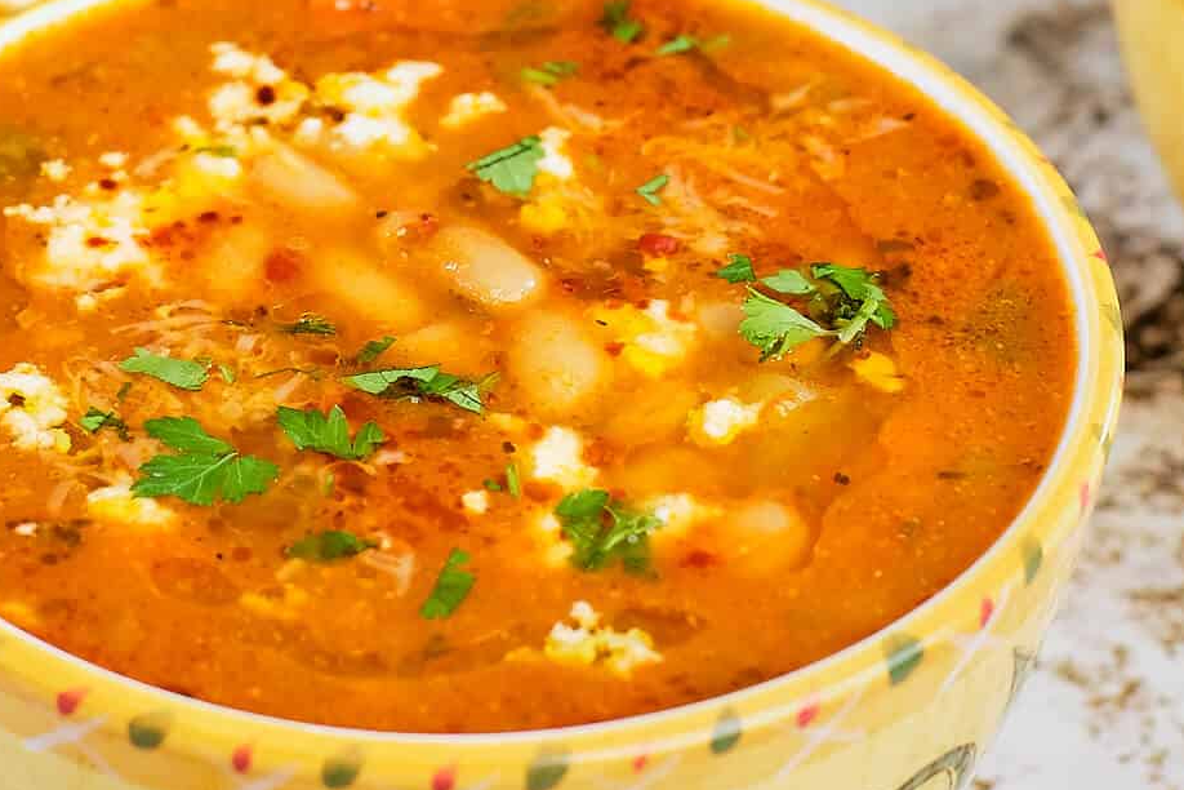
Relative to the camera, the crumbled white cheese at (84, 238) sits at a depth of 46 centimetres.
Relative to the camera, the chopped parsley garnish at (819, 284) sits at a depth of 46 centimetres.
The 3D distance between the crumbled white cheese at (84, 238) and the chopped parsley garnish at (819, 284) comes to 8 centimetres.
